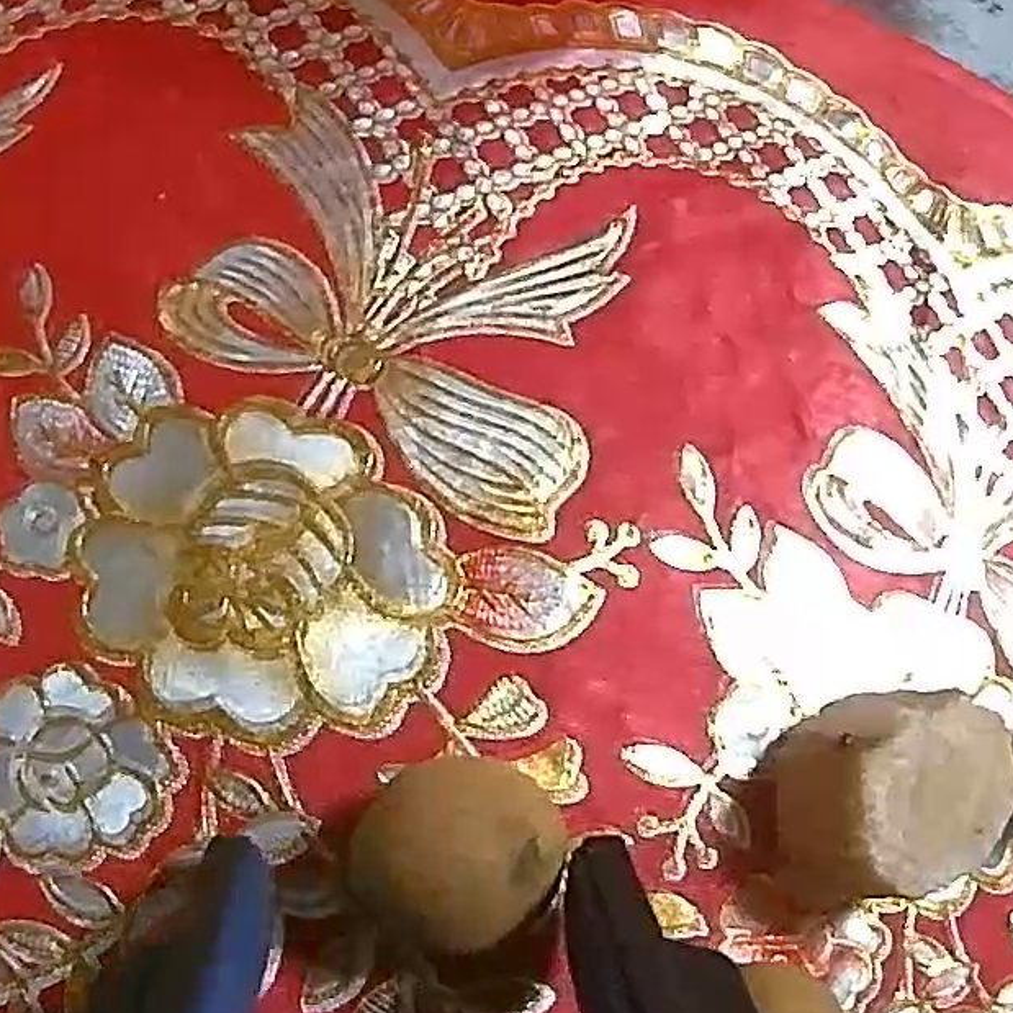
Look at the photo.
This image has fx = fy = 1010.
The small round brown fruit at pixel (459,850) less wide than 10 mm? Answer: no
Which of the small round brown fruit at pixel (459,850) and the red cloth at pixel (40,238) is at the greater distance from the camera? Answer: red cloth
